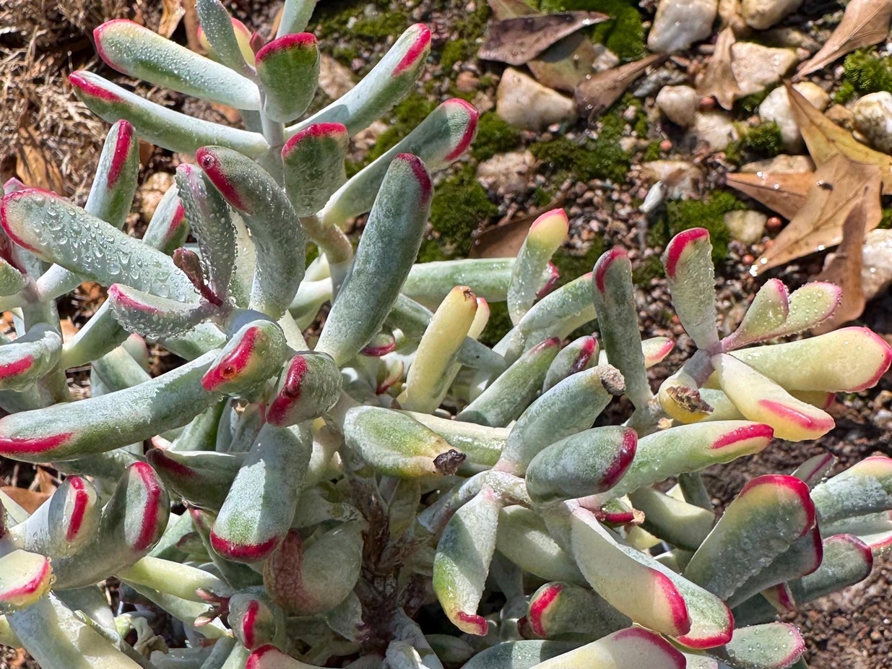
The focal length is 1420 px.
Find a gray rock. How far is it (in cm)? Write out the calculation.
Location: (531, 102)
Edge pixels: (498, 89), (573, 118)
Size in the image = √((573 - 498)² + (118 - 89)²) = 80 px
True size ≈ 3.2 cm
Depth = focal length × true size / size in the image = 1420 × 3.2 / 80 = 56.8 cm
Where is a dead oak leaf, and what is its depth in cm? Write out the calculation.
Location: (826, 210)
Edge pixels: (755, 274), (875, 165)
Size in the image = √((875 - 755)² + (274 - 165)²) = 162 px
True size ≈ 6.0 cm
Depth = focal length × true size / size in the image = 1420 × 6.0 / 162 = 52.6 cm
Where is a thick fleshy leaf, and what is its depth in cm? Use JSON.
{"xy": [106, 418], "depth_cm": 34.9}
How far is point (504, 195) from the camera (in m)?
0.556
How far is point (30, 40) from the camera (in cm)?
62.7
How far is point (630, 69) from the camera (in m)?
0.553
